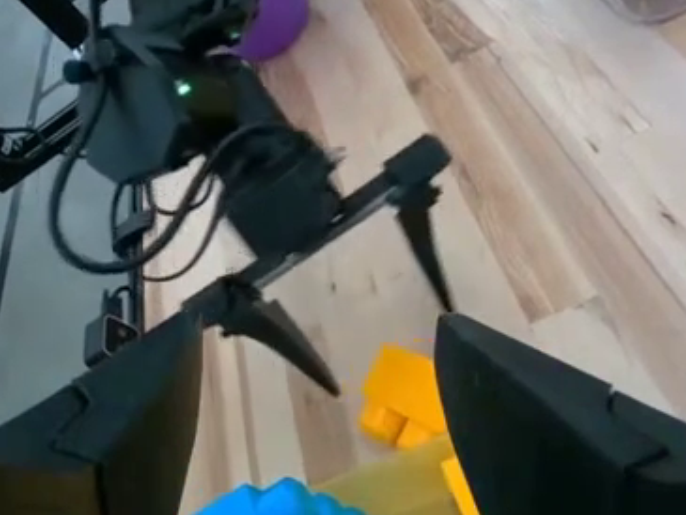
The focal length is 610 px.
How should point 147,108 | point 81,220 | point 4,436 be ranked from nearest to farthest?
point 4,436, point 147,108, point 81,220

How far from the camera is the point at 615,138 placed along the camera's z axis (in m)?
0.451

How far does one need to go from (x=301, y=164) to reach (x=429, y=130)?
0.261 meters

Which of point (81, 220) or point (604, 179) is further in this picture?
point (81, 220)

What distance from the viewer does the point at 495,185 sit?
0.478m

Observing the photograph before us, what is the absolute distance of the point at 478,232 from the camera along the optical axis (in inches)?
18.27

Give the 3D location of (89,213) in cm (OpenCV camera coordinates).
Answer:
(-103.2, -17.9, 237.9)

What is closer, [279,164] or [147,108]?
[147,108]

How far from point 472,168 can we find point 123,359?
0.442 metres

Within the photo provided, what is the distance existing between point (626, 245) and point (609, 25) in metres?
0.201

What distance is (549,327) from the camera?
1.329 feet

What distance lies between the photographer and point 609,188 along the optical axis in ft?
1.424

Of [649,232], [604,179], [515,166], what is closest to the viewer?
[649,232]

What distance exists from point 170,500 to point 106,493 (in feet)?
0.092

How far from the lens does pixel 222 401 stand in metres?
0.493

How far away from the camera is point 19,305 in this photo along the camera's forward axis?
7.481 feet

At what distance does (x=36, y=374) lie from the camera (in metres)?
2.016

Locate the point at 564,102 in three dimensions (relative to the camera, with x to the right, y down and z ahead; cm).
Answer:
(16.7, -11.9, 48.6)

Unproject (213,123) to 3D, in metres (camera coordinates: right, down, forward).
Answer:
(-0.070, -0.072, 0.322)

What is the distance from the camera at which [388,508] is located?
1.245 feet

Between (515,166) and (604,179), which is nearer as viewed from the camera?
(604,179)

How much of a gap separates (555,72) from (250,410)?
359mm

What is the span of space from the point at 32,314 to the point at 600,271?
7.388 ft
